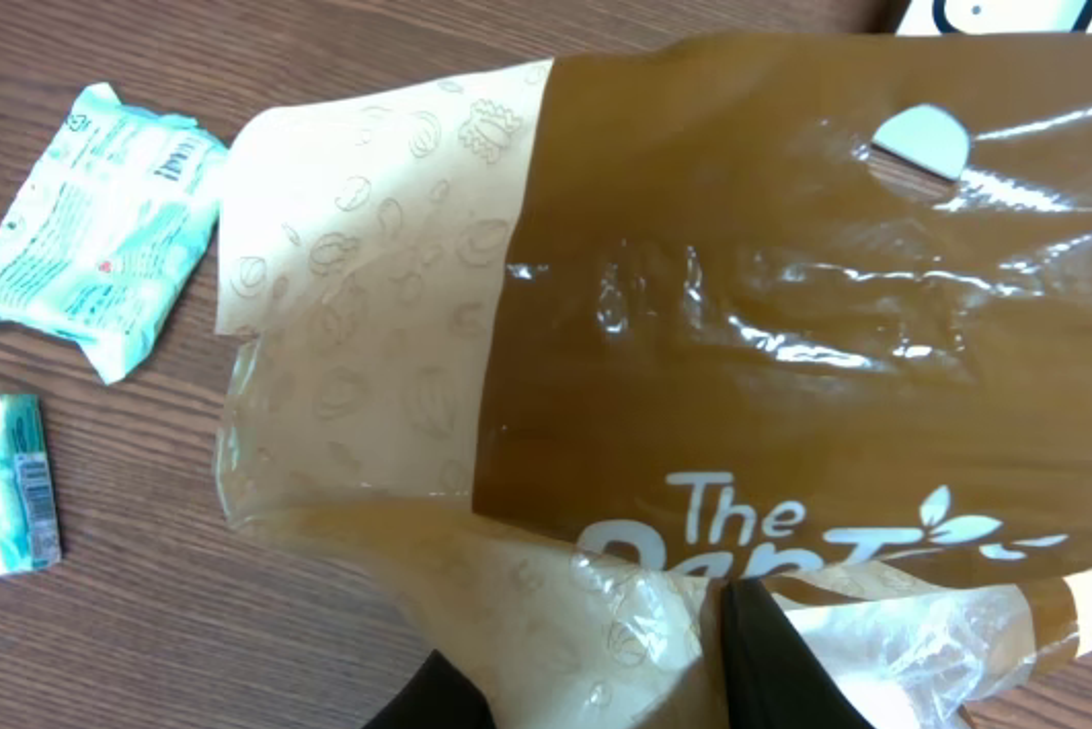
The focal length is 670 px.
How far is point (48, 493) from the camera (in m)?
0.288
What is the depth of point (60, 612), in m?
0.289
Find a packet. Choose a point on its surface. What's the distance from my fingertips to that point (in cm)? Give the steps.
Where the fingertips would meet: at (612, 607), depth ~ 9.5 cm
Packet: at (99, 239), depth ~ 29.4 cm
Forward = object depth - fingertip depth = 29.4 - 9.5 = 19.9 cm
Right of the fingertips ~ -23.1 cm
Down from the fingertips ~ -9.3 cm
Distance = sqrt(forward**2 + right**2 + down**2) = sqrt(19.9**2 + (-23.1)**2 + (-9.3)**2) = 31.9 cm
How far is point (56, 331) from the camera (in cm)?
27.5
